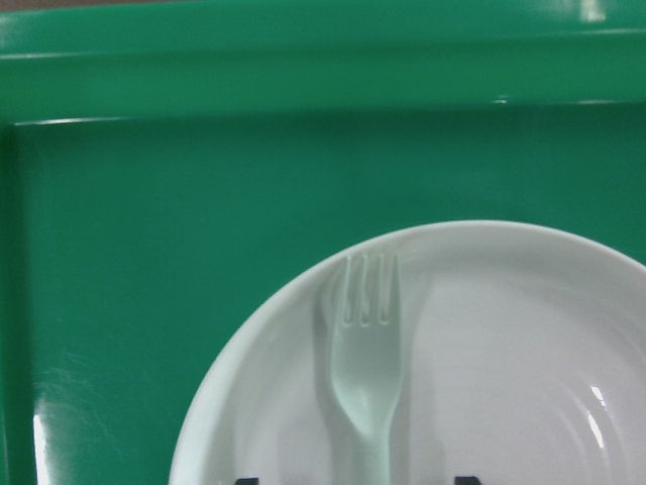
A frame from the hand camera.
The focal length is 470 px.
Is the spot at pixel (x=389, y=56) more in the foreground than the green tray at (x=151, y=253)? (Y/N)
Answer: Y
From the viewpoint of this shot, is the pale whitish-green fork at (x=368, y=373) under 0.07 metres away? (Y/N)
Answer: N
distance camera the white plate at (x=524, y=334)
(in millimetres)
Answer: 154 millimetres.
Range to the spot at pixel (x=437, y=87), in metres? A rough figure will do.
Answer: It's roughly 0.15 metres from the lens.
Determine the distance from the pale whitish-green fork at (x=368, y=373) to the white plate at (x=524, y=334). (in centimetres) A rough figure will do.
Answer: Around 5 centimetres.
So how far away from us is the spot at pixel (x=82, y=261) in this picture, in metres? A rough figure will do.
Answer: Looks like 0.16 metres.
